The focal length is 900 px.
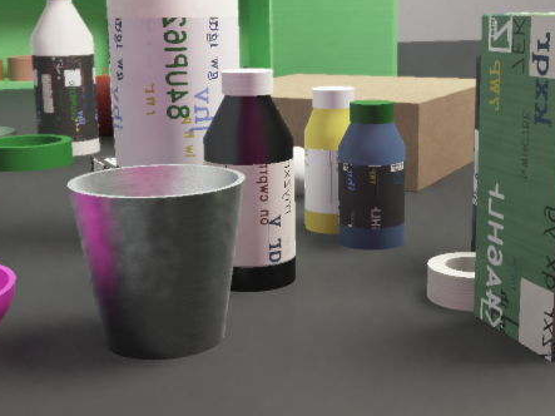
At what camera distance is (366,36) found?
1.799 meters

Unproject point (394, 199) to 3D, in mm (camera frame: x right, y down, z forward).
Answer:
(78, -6, 606)

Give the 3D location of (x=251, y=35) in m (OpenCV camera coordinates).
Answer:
(-0.061, -0.402, 2.116)

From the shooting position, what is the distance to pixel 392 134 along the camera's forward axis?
1.974 ft

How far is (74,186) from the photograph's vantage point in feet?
1.423

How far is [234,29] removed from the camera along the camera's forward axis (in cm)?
61.1

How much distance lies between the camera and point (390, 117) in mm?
602

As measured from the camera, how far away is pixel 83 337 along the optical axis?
462mm

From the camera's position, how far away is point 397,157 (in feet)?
1.973

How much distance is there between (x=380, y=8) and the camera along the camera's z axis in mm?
1763

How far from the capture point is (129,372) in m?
0.416

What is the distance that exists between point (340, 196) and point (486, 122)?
0.606 feet

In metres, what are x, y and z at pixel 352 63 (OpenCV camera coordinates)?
(0.153, -0.295, 1.836)
